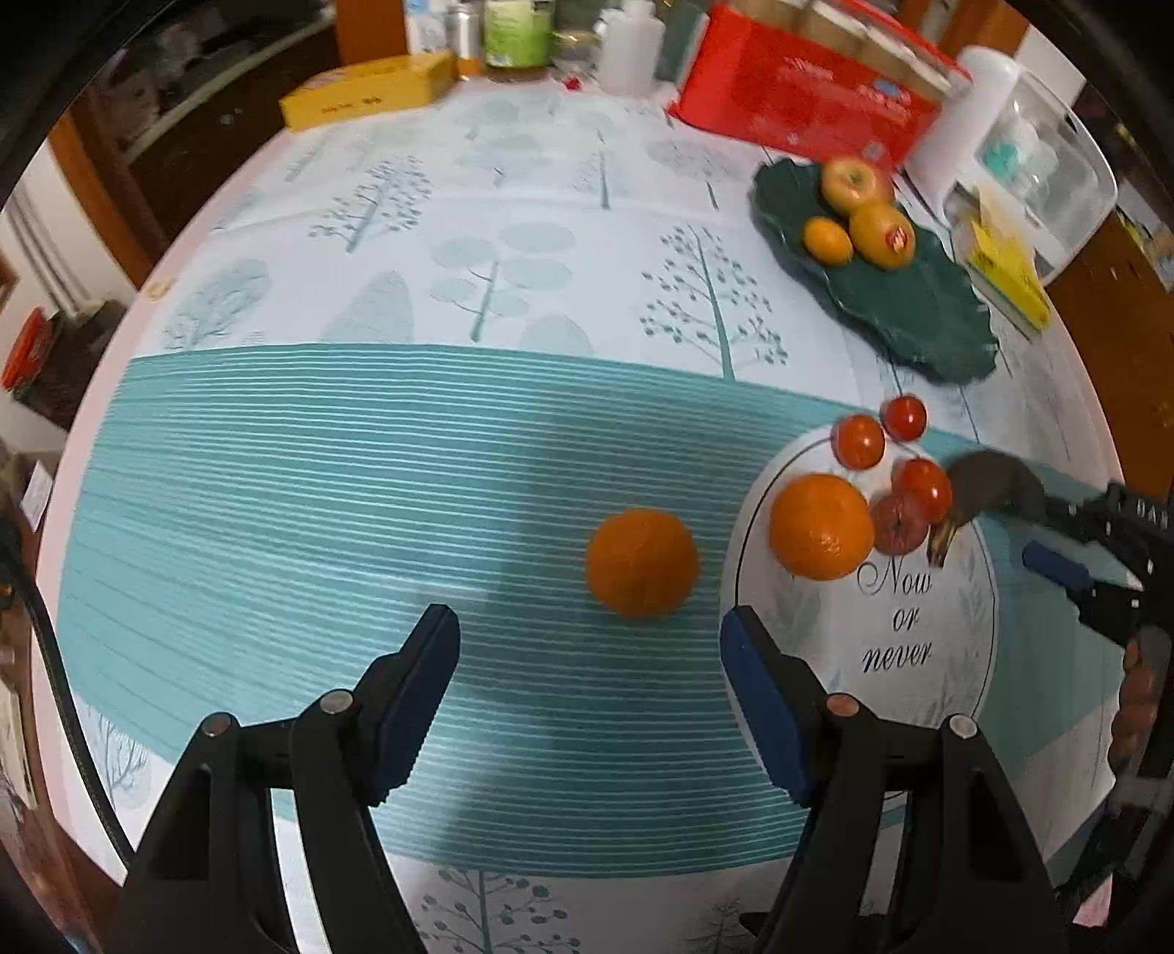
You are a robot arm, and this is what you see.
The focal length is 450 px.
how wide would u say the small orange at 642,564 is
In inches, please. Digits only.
1.6
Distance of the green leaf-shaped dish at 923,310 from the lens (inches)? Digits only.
10.3
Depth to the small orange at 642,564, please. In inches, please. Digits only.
5.7
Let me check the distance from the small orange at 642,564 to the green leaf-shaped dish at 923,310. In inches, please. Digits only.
12.8
